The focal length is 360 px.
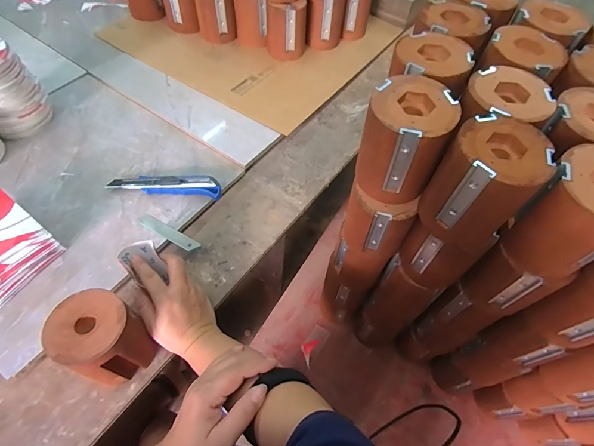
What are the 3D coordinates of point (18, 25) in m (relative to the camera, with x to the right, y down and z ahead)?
(-0.577, -0.409, 0.766)

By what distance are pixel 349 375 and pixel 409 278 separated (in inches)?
11.86

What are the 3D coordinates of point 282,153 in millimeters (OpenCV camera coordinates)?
(-25, -121, 630)

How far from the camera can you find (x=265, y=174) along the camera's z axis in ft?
1.973

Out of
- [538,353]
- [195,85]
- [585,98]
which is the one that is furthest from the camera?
[195,85]

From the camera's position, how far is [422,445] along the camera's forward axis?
0.589 m

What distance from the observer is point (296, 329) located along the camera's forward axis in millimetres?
696

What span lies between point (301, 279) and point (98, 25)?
0.699 meters

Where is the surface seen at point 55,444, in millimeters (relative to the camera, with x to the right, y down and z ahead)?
(-260, 239, 387)

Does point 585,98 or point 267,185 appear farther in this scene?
point 267,185

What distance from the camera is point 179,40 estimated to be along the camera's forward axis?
0.790m

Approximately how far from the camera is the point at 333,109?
2.266 feet

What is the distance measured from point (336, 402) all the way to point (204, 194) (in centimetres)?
42.3

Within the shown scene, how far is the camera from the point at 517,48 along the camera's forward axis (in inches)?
14.42

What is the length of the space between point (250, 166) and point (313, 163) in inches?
4.32

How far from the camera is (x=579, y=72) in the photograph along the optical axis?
35.3 cm

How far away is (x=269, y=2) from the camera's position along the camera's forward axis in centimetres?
69.5

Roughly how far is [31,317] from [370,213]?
0.429 metres

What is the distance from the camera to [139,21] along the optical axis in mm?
818

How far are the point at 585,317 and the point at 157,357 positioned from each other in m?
0.474

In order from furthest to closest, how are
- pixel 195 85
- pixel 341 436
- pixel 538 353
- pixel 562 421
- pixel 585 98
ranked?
pixel 195 85, pixel 562 421, pixel 538 353, pixel 585 98, pixel 341 436

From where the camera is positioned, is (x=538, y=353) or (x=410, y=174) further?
(x=538, y=353)

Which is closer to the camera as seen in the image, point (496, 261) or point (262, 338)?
point (496, 261)
